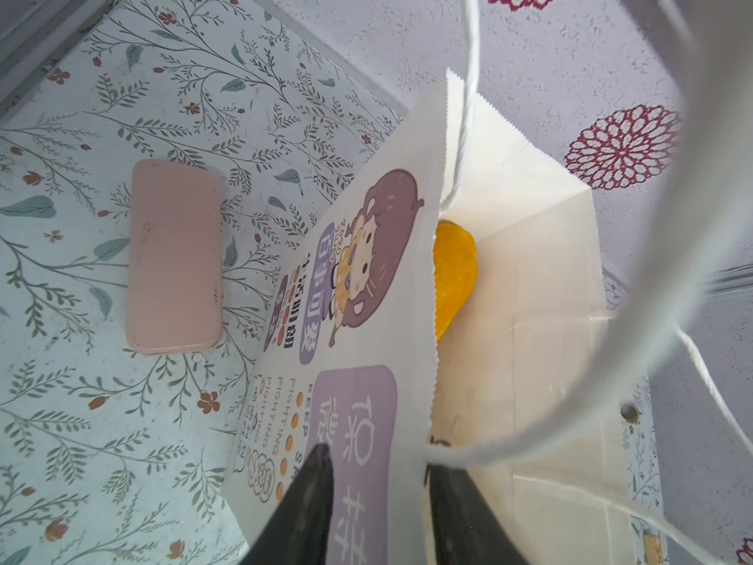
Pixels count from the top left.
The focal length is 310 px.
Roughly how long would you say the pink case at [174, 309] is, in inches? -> Around 6.4 in
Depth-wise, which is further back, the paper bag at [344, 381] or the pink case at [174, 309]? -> The pink case
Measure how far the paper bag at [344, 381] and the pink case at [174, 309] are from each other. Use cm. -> Around 20.7 cm
